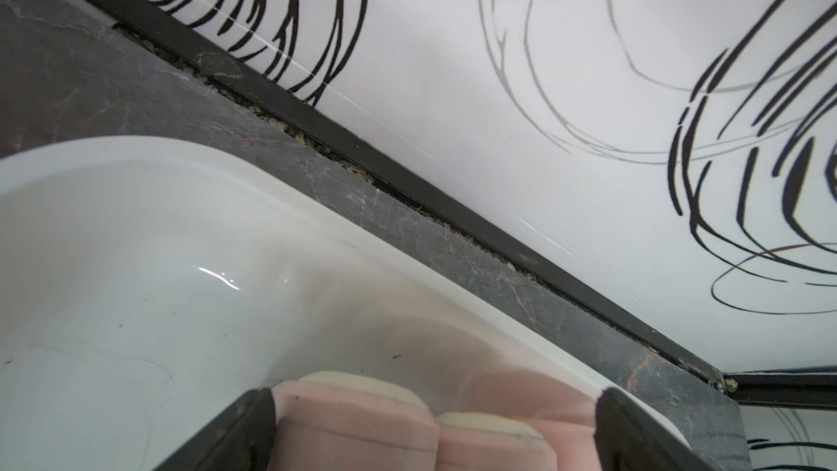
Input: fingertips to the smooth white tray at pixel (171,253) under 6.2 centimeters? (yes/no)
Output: no
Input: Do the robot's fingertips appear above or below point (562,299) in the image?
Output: below
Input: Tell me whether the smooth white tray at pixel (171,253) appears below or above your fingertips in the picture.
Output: above
